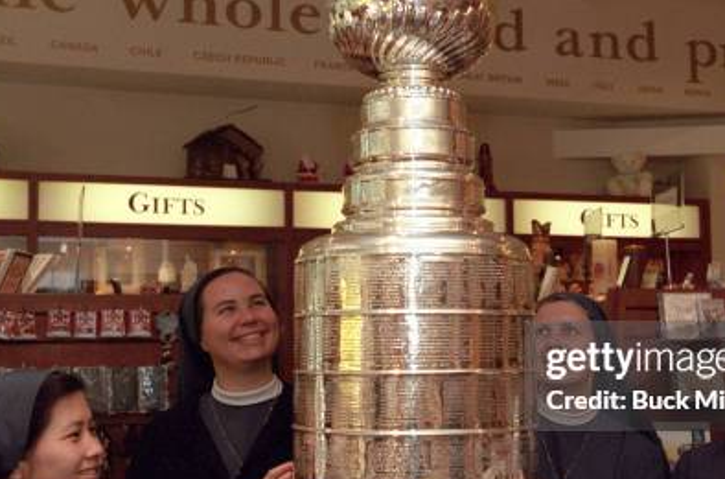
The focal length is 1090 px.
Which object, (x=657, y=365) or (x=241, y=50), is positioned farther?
(x=241, y=50)

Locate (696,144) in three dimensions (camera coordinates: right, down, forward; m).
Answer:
(2.20, -0.62, 7.10)

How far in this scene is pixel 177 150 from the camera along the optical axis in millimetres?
6625

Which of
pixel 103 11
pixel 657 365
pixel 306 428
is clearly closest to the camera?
pixel 306 428

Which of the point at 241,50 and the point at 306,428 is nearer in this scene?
the point at 306,428

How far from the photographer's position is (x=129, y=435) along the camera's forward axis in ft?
12.9

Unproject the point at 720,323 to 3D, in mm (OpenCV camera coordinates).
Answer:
(994, 233, 2988)

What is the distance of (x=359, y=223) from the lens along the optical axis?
3.50 feet

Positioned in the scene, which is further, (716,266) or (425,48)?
(716,266)

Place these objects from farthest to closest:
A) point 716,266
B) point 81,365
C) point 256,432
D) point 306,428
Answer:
point 716,266
point 81,365
point 256,432
point 306,428

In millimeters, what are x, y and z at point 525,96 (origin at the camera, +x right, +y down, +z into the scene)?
(1017, -891, 6796)

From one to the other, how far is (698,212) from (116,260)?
372 centimetres

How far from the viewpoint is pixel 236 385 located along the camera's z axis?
244 cm

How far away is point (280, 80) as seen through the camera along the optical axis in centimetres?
632

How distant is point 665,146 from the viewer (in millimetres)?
7126

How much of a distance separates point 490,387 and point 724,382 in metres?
1.20

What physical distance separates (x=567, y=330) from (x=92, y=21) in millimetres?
4654

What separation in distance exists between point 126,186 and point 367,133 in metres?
5.28

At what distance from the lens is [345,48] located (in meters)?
1.13

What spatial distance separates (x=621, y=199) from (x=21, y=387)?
576 cm

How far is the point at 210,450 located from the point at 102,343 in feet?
5.92

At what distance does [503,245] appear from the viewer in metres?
1.05

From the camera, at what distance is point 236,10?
20.5ft
